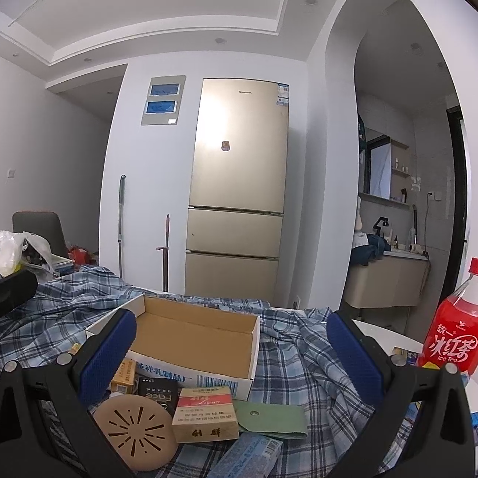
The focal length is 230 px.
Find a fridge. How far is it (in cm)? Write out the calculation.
Position in the image: (235, 213)
Endpoints: (190, 185), (284, 192)
Size in pixels = √((284 − 190)² + (192 − 185)²) = 94 px
Physical size ≈ 50.9 cm
Distance from the camera = focal length × physical size ÷ size in pixels = 230 × 50.9 ÷ 94 = 124.5 cm
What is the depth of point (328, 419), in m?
0.18
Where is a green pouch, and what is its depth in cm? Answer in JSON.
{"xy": [284, 422], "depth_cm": 17.5}
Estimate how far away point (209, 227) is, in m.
1.23
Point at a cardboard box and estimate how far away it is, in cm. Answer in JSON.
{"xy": [204, 415], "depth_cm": 15.5}
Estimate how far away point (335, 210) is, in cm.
126.1
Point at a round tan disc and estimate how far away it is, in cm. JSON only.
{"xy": [135, 424], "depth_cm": 14.5}
